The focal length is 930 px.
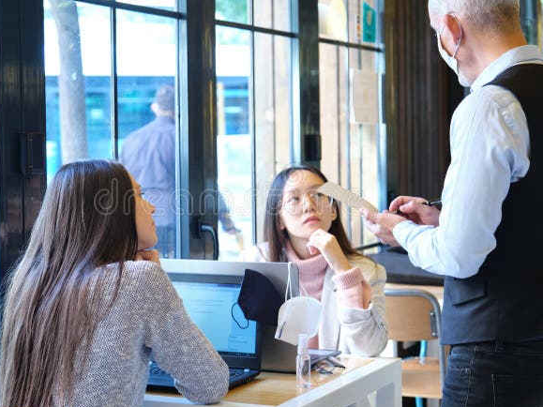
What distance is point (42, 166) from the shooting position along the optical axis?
2.57 meters

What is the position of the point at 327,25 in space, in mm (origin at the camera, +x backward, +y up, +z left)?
(-4310, 821, -260)

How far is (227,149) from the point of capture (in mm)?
3573

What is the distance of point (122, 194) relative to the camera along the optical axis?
80.1 inches

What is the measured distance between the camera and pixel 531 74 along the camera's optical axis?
5.95 feet

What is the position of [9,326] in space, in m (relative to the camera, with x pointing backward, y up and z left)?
(-1.99, -0.27, 0.56)

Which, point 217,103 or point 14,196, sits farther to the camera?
point 217,103

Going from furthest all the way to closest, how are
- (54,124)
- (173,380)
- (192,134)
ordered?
(192,134) → (54,124) → (173,380)

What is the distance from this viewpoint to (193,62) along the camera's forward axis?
3318 mm

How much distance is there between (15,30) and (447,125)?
3381 millimetres

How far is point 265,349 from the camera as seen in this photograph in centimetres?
239

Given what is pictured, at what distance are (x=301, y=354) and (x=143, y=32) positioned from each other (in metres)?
1.39

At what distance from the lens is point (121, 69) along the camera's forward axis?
3.03 m

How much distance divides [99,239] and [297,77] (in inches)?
86.1

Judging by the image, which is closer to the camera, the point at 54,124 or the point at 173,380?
the point at 173,380

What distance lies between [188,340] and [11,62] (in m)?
1.02

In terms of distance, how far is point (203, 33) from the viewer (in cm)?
337

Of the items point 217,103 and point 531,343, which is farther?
point 217,103

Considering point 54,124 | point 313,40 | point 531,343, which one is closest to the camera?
point 531,343

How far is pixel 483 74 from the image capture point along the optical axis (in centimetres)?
189

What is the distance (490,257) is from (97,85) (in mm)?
1550

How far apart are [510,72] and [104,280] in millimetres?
907

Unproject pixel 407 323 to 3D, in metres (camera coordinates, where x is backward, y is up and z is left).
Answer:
(-3.55, -0.45, -0.51)
